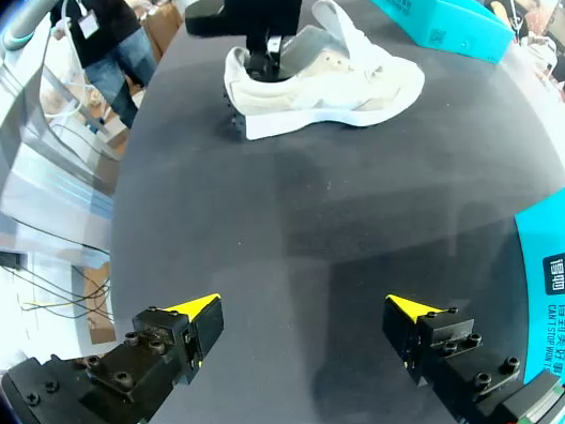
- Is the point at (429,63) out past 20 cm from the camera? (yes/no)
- Yes.
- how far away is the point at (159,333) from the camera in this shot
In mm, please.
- About 65 mm.
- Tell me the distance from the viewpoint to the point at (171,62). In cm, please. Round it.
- About 44 cm.
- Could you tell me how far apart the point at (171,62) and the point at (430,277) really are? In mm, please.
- About 693 mm.
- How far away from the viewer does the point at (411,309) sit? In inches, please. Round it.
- About 3 in.
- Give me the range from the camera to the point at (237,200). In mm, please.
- About 279 mm.
